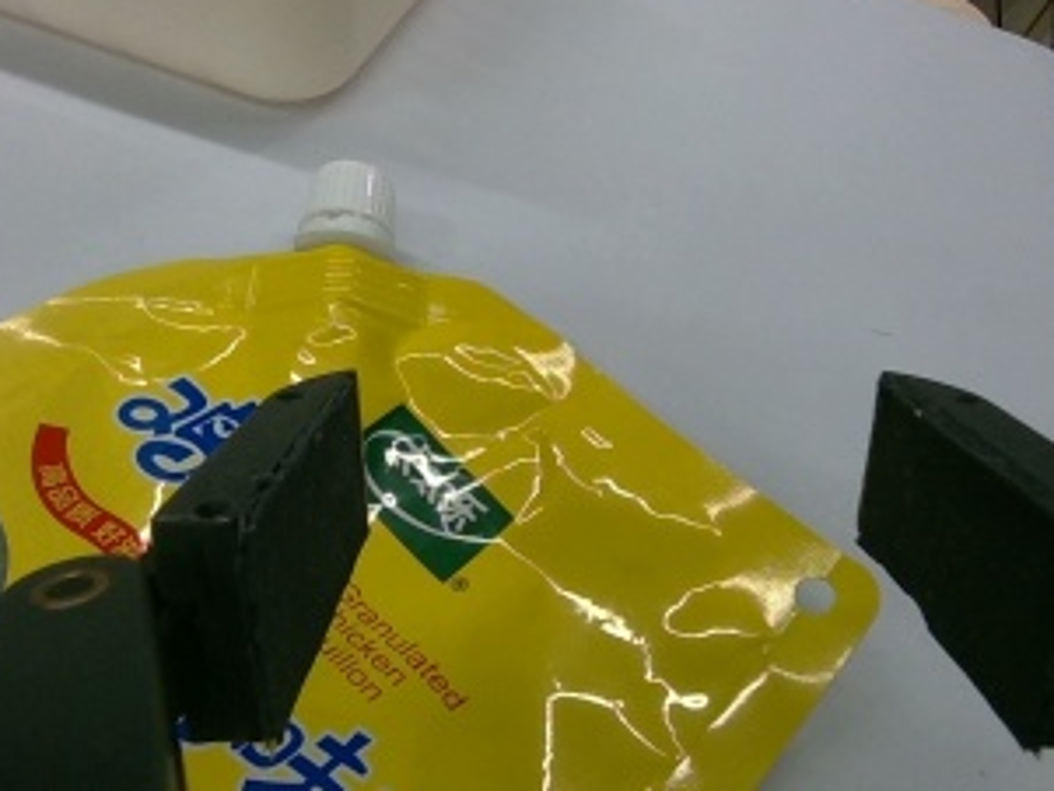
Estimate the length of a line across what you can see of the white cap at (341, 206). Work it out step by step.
Real span ≈ 1.8 cm
Opposite edges: (311, 205), (395, 209)
Span in the image = √((395 - 311)² + (209 - 205)²) = 84 px
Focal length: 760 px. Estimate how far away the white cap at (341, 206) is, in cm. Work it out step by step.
Distance from the camera = focal length × real span / span in the image = 760 × 1.8 / 84 = 16.3 cm
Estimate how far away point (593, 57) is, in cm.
25.2
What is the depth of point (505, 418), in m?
0.15
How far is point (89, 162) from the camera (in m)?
0.19
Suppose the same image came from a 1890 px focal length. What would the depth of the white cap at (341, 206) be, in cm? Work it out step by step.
Distance from the camera = focal length × real span / span in the image = 1890 × 1.8 / 84 = 40.5 cm
